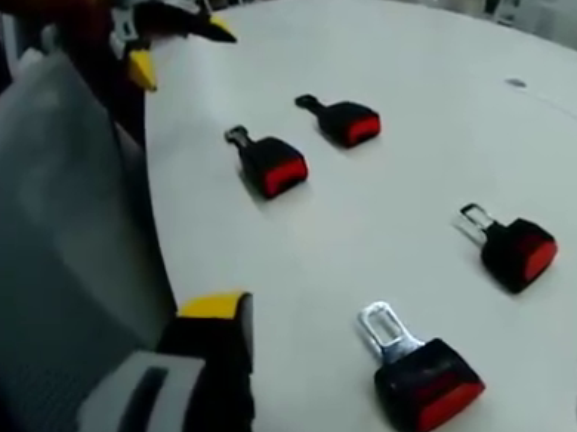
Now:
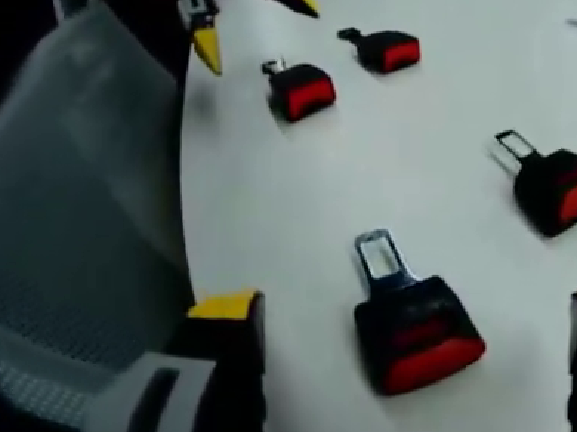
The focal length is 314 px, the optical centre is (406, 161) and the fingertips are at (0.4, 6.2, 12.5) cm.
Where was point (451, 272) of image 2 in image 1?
[445, 332]
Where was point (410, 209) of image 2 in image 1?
[397, 281]
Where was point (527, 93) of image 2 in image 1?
[480, 163]
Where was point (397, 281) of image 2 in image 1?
[403, 347]
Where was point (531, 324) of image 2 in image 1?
[515, 365]
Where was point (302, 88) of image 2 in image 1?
[277, 166]
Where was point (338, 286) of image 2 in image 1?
[350, 357]
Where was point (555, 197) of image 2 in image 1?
[520, 262]
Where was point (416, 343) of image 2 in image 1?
[434, 394]
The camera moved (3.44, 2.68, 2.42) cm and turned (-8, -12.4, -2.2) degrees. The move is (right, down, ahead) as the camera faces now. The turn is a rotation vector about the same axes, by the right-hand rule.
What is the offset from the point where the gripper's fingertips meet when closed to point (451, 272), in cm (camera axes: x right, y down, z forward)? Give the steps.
Match in image 1: (445, 332)
Lens distortion: significant, but it mostly cancels in the depth
With the camera's turn undone = (445, 332) rotated by (8, 12.4, 2.2) degrees = (506, 288)
Parallax in x = 506 - 451 = 55 px
Pixels from centre = 506 - 406 = 100 px
Depth = (focal length × move right - pixels from centre × move ahead) / parallax = (314 × 3.44 - 100 × 2.42) / 55 = (1080.16 - 242) / 55 = 838.16 / 55 = 15.2 cm
Right of the camera ≈ 2.3 cm
Down from the camera ≈ 5.7 cm
From the fingertips = (right, down, depth) - fingertips = (2.3, 5.7, 15.2) - (0.4, 6.2, 12.5) = (1.9, -0.5, 2.7) cm
Would closing now pinch that exact spot? no
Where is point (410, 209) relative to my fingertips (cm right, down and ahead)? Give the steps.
Match in image 1: (397, 281)
Lens distortion: small
With the camera's turn undone = (397, 281) rotated by (8, 12.4, 2.2) degrees = (461, 235)
Parallax in x = 461 - 410 = 51 px
Pixels from centre = 461 - 406 = 55 px
Depth = (focal length × move right - pixels from centre × move ahead) / parallax = (314 × 3.44 - 55 × 2.42) / 51 = (1080.16 - 133.1) / 51 = 947.06 / 51 = 18.6 cm
Right of the camera = (x - centre x) × depth / focal length = (410 - 406) × 18.6 / 314 = 0.2 cm
Down from the camera = (y - centre y) × depth / focal length = (209 - 161) × 18.6 / 314 = 2.8 cm
From the fingertips = (right, down, depth) - fingertips = (0.2, 2.8, 18.6) - (0.4, 6.2, 12.5) = (-0.2, -3.4, 6.1) cm
Would closing now pinch that exact spot? no
